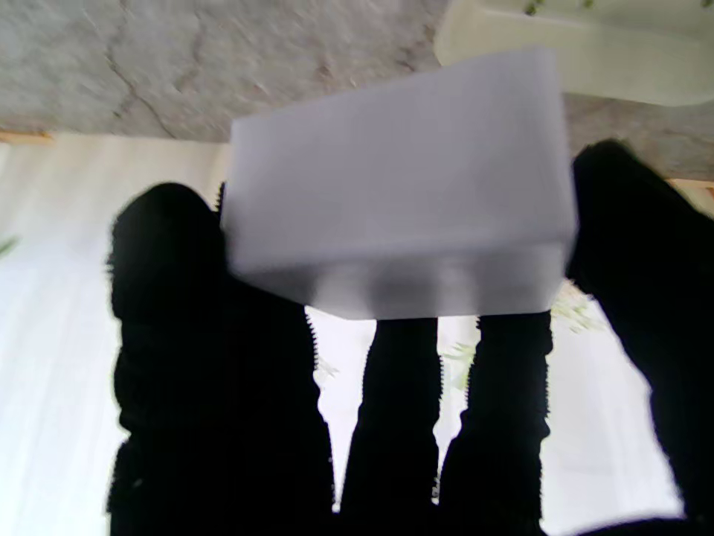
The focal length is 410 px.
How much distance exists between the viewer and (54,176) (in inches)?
18.68

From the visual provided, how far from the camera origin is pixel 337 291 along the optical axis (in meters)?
0.090

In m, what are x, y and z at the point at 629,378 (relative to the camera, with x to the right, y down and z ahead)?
(0.277, 0.112, 0.394)

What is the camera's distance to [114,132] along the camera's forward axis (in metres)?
0.499

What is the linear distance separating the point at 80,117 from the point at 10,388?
0.291 m

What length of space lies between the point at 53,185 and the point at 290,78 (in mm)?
302

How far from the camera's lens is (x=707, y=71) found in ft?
0.905

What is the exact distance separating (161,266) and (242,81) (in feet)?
1.198

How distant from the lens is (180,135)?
1.628ft

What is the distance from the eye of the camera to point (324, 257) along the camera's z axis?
7.3 cm

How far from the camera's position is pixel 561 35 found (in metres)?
0.276

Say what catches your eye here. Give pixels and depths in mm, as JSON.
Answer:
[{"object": "white block-shaped scraper", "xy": [398, 187], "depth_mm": 69}]

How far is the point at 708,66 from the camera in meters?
0.275

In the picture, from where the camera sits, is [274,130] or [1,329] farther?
[1,329]

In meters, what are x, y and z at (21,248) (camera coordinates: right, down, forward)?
(-0.337, -0.020, 0.427)

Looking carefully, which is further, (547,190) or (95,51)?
(95,51)

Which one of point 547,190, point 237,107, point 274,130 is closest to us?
point 547,190

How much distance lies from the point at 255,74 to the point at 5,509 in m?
0.417
